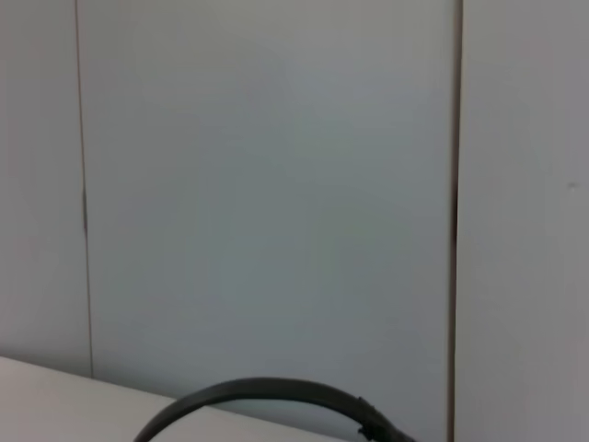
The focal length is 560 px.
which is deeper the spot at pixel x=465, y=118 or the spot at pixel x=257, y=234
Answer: When the spot at pixel x=465, y=118 and the spot at pixel x=257, y=234 are compared by camera distance, the farther is the spot at pixel x=257, y=234.
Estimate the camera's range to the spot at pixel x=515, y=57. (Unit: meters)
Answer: The spot at pixel x=515, y=57 appears at a camera distance of 0.380 metres.
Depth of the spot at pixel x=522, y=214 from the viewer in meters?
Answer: The camera depth at the spot at pixel x=522, y=214 is 0.390 metres.
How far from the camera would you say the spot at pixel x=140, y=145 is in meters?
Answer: The image puts the spot at pixel x=140, y=145 at a depth of 0.550 metres.
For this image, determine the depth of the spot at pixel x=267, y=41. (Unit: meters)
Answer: The estimated depth of the spot at pixel x=267, y=41 from the camera is 0.471 metres.
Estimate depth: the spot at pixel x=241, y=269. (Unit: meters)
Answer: In camera coordinates, the spot at pixel x=241, y=269 has a depth of 0.510 metres.
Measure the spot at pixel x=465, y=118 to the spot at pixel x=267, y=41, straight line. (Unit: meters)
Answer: The estimated distance from the spot at pixel x=267, y=41 to the spot at pixel x=465, y=118 is 0.179 metres.
